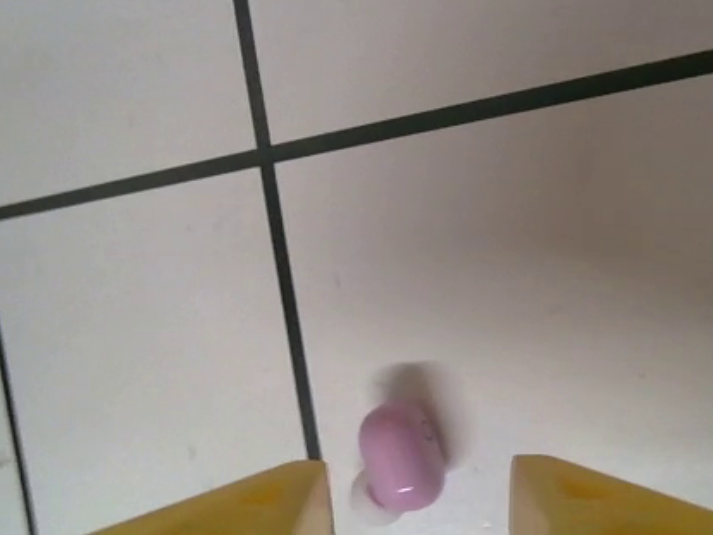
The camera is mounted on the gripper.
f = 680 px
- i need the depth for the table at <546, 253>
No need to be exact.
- 13 centimeters
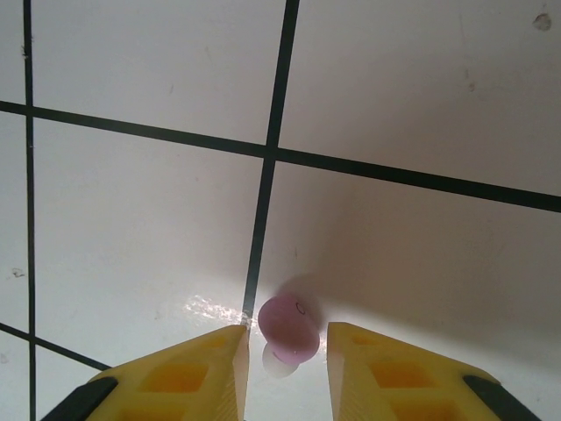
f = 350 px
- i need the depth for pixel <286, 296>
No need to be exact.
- 11 centimeters
